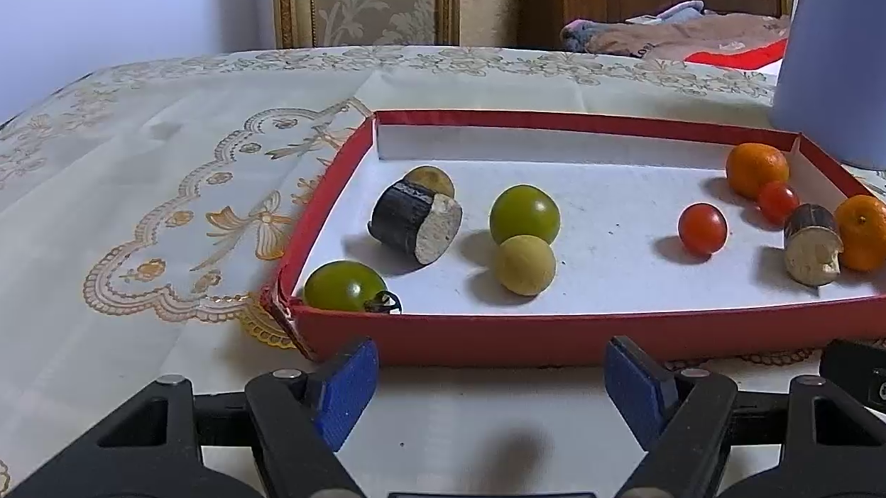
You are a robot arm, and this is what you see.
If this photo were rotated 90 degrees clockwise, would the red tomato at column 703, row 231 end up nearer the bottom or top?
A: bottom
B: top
A

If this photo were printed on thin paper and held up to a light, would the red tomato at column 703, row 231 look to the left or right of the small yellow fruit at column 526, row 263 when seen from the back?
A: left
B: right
A

